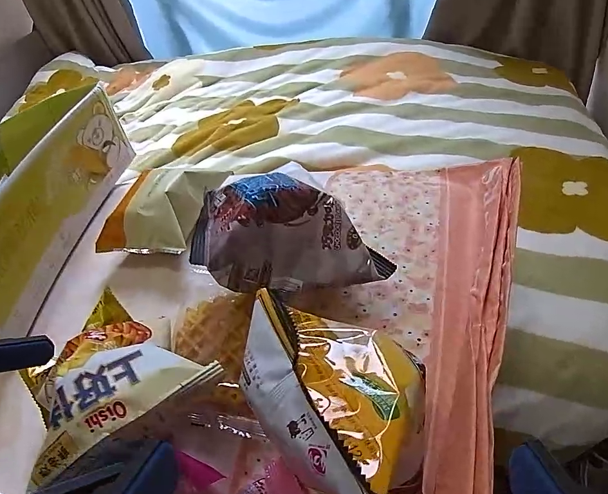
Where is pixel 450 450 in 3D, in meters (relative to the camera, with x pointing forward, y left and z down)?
(0.177, -0.077, 0.105)

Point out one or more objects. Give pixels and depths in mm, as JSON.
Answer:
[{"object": "striped flower blanket", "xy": [404, 105], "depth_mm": 819}, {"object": "yellow-green cardboard box", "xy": [18, 228], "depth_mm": 307}, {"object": "folded orange cloth", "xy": [468, 408], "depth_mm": 170}]

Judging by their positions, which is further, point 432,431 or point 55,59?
point 55,59

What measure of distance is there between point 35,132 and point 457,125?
0.752m

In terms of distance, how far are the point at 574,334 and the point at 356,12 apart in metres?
1.356

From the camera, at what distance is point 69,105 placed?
439 mm

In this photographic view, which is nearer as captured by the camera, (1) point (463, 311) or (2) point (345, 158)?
(1) point (463, 311)

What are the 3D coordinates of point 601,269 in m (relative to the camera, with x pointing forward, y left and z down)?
(0.442, -0.416, 0.008)

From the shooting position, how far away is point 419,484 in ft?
0.582

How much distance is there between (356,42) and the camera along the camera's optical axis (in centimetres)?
107.3

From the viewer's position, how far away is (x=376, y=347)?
16.4 centimetres

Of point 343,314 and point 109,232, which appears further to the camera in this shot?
point 109,232

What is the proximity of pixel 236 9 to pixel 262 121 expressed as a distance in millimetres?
891

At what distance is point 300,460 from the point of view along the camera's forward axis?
0.135 meters

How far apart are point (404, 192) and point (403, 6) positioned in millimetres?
1264

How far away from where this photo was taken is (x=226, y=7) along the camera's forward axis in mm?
1374

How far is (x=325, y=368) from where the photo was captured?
15.1cm

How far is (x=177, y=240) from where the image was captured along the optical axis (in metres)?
0.320
